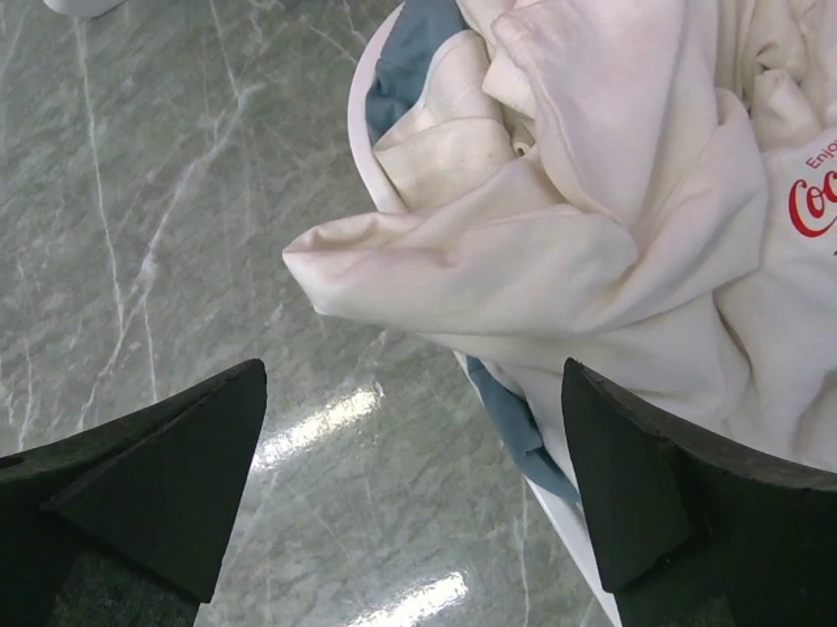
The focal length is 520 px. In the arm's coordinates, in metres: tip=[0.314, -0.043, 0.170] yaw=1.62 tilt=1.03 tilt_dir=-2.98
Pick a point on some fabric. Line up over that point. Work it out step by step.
Fabric: pixel (425, 25)
Going straight down, the gripper lands at: (475, 381)
Gap right in the picture ≈ -0.009 m
Gap up in the picture ≈ 0.160 m
Picture right, in the arm's axes = (cos(yaw), sin(yaw)) = (cos(1.62), sin(1.62)) = (-0.049, 0.999)
Picture up, in the arm's axes = (-sin(yaw), cos(yaw)) = (-0.999, -0.049)
Move = gap right × picture right + gap up × picture up = -0.009 × (-0.049, 0.999) + 0.160 × (-0.999, -0.049) = (-0.159, -0.017) m
Goal = tip + move = (0.314, -0.043) + (-0.159, -0.017) = (0.155, -0.060) m
Length of the move = √((-0.159)² + (-0.017)²) = 0.160 m
Lined up before the move (within 0.02 m)? 0.160 ≥ 0.02, so no
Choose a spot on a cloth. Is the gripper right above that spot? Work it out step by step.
Cloth: pixel (594, 248)
Going straight down, the gripper lands at: (475, 381)
Gap right in the picture ≈ 0.056 m
Gap up in the picture ≈ 0.042 m
Picture right, in the arm's axes = (cos(yaw), sin(yaw)) = (cos(1.62), sin(1.62)) = (-0.049, 0.999)
Picture up, in the arm's axes = (-sin(yaw), cos(yaw)) = (-0.999, -0.049)
Move = gap right × picture right + gap up × picture up = 0.056 × (-0.049, 0.999) + 0.042 × (-0.999, -0.049) = (-0.045, 0.054) m
Goal = tip + move = (0.314, -0.043) + (-0.045, 0.054) = (0.269, 0.011) m
Length of the move = √((-0.045)² + 0.054²) = 0.070 m
Lined up (within 0.02 m)? 0.070 ≥ 0.02, so no
